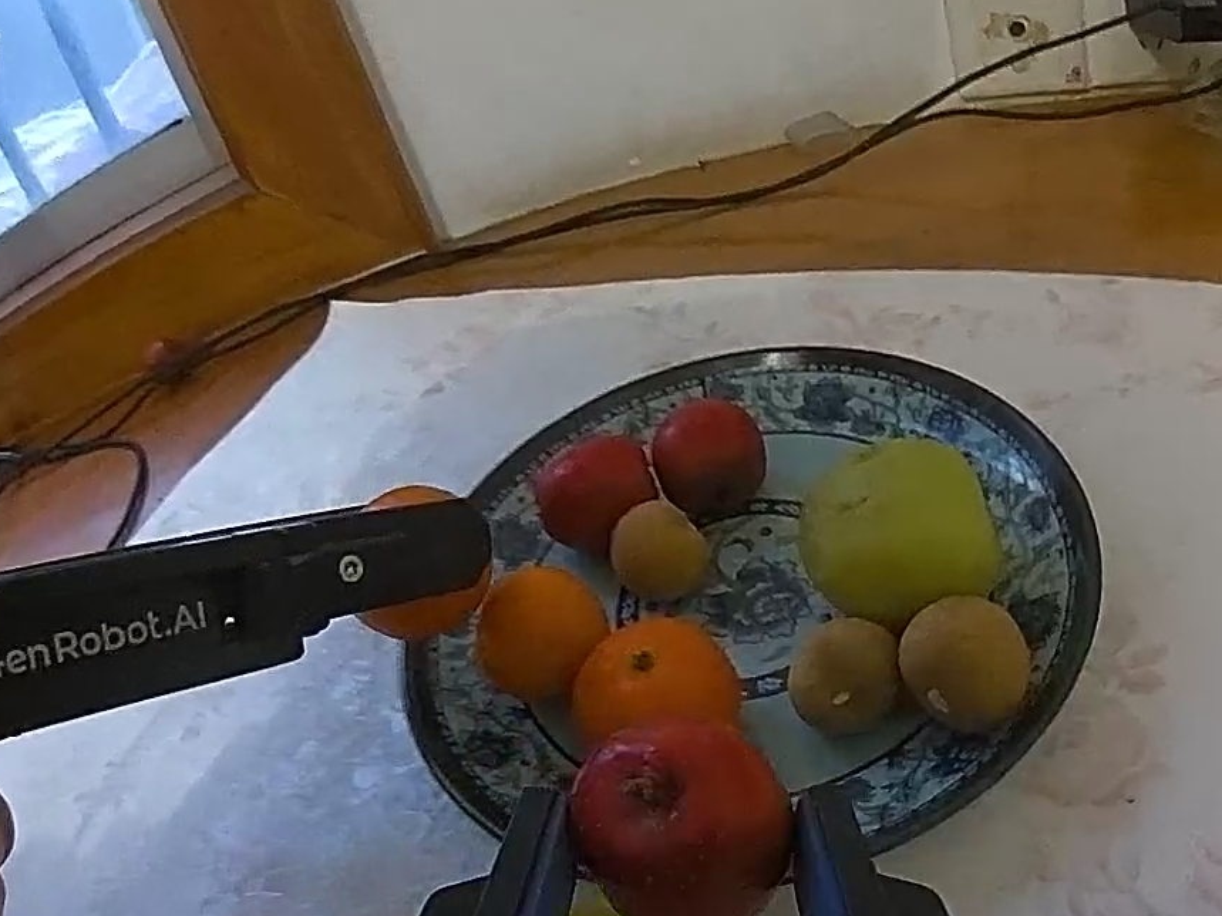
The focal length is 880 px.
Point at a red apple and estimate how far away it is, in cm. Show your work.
Position in the image: (675, 810)
Opposite edges: (574, 831), (791, 831)
Size in the image = 791 - 574 = 217 px
Physical size ≈ 2.9 cm
Depth = focal length · physical size / size in the image = 880 · 2.9 / 217 = 11.8 cm
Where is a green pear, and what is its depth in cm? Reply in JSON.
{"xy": [896, 534], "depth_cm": 17.6}
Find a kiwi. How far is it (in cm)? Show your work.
Position in the image: (968, 662)
Opposite edges: (935, 602), (997, 727)
Size in the image = √((997 - 935)² + (727 - 602)²) = 140 px
Physical size ≈ 2.8 cm
Depth = focal length · physical size / size in the image = 880 · 2.8 / 140 = 17.6 cm
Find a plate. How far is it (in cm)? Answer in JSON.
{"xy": [817, 404], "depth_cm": 26.3}
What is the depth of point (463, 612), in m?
0.19
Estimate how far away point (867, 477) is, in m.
0.18
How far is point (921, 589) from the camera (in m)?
0.18
